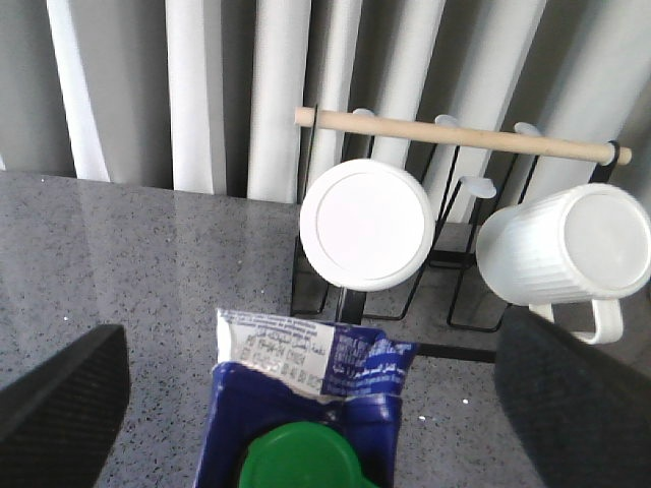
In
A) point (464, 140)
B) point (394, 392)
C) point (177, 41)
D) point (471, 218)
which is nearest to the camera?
point (394, 392)

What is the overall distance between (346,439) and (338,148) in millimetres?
384

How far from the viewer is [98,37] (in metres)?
0.46

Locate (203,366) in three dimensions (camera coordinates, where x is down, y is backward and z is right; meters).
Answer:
(0.109, -0.378, -0.092)

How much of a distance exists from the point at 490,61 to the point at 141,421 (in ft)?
1.36

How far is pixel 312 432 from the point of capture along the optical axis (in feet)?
0.44

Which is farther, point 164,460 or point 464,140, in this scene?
point 464,140

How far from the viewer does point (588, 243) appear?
12.44 inches

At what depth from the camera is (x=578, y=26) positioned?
481 millimetres

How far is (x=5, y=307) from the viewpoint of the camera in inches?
15.79

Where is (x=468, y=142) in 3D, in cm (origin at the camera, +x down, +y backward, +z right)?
(-5.8, -36.5, 10.4)

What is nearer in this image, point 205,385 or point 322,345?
point 322,345

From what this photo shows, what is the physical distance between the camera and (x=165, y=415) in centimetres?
34.3

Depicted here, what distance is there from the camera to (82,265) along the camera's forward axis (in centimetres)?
44.8

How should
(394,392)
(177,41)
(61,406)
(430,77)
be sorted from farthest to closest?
(430,77)
(177,41)
(394,392)
(61,406)

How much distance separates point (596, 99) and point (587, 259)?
0.24 m

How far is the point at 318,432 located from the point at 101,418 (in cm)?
6.5

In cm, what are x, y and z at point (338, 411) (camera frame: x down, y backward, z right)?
(5.6, -14.8, 0.4)

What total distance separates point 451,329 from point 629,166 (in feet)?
1.02

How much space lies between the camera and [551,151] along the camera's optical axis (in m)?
0.37

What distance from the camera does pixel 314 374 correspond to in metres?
0.15

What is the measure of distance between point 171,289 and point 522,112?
0.39m

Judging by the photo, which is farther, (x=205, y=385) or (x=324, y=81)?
(x=324, y=81)
